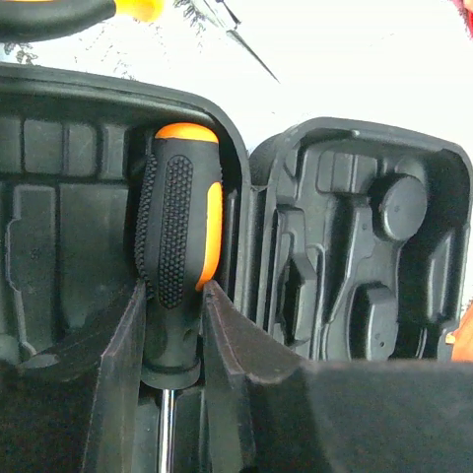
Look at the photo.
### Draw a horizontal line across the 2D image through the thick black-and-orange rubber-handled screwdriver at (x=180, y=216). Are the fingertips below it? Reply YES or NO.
YES.

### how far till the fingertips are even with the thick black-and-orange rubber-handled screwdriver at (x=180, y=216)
0.4in along the approach axis.

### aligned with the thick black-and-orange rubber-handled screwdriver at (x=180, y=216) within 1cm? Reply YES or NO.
NO.

